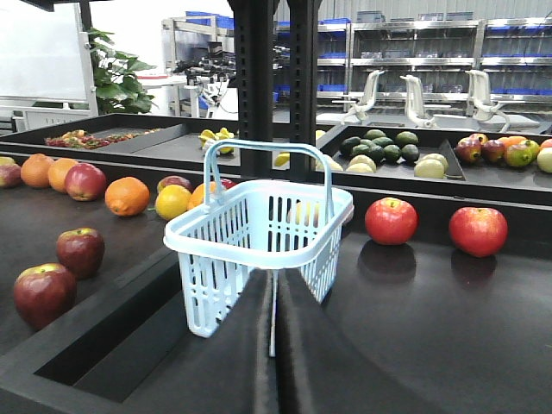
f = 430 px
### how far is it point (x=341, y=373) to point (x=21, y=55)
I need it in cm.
252.2 cm

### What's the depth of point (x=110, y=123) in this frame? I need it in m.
2.122 m

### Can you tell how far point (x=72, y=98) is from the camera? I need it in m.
2.091 m

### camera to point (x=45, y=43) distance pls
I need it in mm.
2043 mm

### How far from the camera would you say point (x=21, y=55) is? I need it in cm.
212.9 cm

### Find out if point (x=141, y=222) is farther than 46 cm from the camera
Yes

